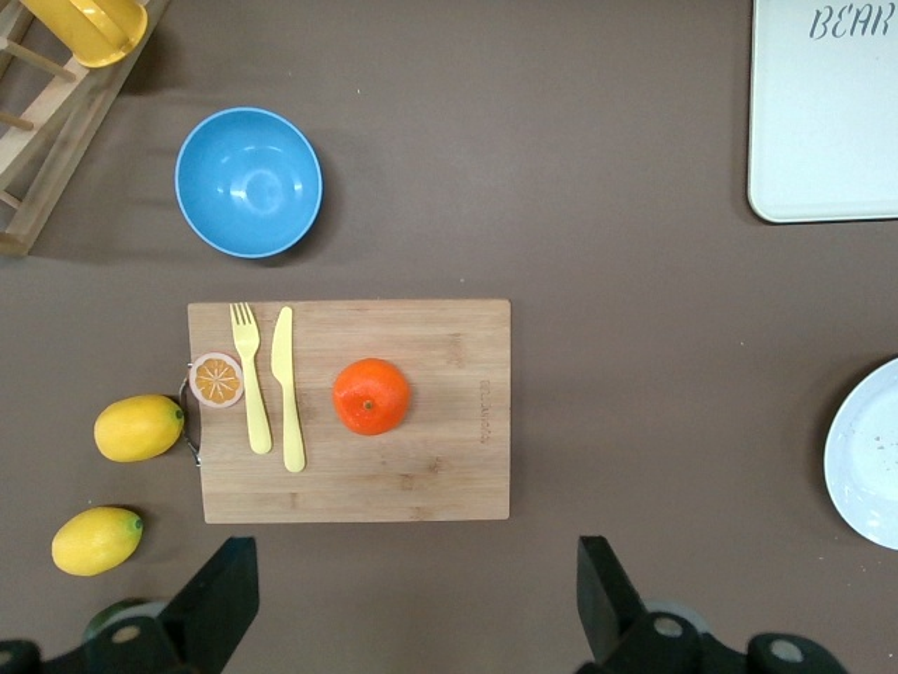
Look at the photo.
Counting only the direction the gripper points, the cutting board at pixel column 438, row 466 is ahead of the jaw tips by 16.0 inches.
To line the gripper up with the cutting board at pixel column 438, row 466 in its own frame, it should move 0.2 inches to the left and 4.1 inches down.
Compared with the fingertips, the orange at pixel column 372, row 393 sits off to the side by 2.6 inches to the left.
